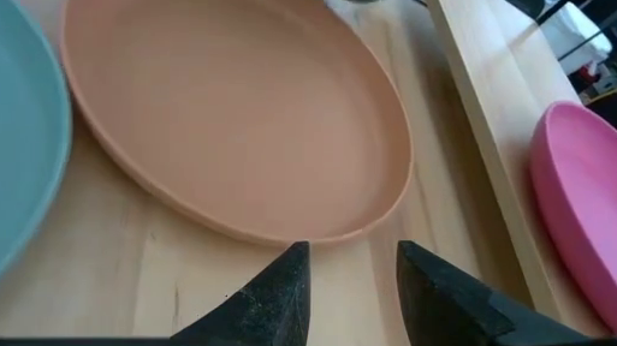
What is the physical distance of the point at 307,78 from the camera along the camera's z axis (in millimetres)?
252

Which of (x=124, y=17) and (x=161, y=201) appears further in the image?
(x=124, y=17)

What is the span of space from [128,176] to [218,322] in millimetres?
116

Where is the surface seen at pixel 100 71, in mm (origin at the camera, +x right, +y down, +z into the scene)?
(-92, -45, 178)

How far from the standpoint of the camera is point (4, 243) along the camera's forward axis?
0.122m

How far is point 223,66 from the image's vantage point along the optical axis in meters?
0.219

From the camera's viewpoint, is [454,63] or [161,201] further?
[454,63]

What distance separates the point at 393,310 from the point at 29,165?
16.7 centimetres

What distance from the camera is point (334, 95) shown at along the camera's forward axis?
0.258 m

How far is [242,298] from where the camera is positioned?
71mm

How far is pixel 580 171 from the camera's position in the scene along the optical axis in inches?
10.82

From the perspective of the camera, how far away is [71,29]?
169mm

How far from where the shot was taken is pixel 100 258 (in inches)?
5.45

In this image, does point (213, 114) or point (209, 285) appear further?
point (213, 114)

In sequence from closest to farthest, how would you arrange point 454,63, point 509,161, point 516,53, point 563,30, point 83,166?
point 83,166
point 509,161
point 454,63
point 516,53
point 563,30

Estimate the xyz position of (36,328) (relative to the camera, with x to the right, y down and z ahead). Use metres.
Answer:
(-0.083, 0.048, 0.119)

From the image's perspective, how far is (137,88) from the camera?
0.183 metres

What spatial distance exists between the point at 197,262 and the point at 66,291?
0.045m

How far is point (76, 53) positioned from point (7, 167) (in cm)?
6.1

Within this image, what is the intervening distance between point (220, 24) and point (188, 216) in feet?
0.424

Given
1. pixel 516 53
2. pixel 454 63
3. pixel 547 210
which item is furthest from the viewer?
pixel 516 53

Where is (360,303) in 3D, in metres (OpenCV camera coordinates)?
(0.025, 0.063, 0.184)
